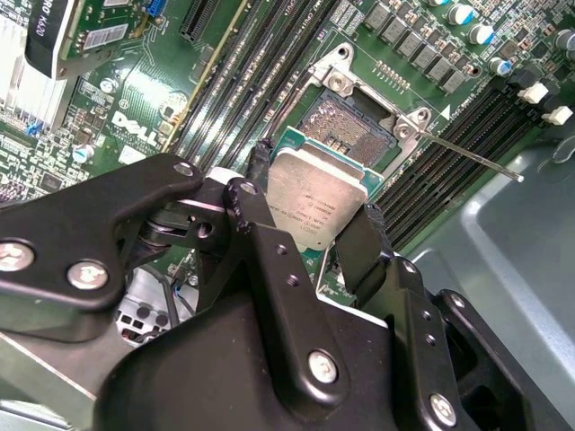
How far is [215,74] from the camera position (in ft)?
0.599

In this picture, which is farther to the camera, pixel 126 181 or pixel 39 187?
pixel 39 187

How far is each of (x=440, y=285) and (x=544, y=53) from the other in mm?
134

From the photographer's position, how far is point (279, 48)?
176 millimetres

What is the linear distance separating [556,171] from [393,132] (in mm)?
88

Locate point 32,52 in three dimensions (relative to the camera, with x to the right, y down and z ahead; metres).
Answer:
(-0.085, -0.054, 0.117)

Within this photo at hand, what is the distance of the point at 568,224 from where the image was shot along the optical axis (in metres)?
0.168

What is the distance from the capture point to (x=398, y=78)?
0.184 m

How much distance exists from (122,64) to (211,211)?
0.125 meters

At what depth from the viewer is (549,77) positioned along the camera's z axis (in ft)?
0.602

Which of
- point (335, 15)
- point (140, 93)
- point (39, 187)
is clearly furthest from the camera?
point (39, 187)

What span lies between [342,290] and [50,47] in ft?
0.733

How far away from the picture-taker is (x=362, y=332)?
0.283 feet

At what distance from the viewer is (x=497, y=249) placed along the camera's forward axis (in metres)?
0.193

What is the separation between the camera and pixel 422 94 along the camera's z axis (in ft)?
0.618

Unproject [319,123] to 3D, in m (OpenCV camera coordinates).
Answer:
(0.018, -0.050, 0.195)

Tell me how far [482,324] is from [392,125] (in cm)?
12.1

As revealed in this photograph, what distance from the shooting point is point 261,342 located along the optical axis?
2.70 inches

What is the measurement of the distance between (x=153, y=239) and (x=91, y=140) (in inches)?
5.40

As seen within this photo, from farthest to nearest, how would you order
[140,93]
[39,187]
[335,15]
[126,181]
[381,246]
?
[39,187], [140,93], [335,15], [381,246], [126,181]

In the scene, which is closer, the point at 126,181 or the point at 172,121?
the point at 126,181

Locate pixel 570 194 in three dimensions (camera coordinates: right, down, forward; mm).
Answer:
(141, -10, 175)

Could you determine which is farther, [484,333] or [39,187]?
[39,187]
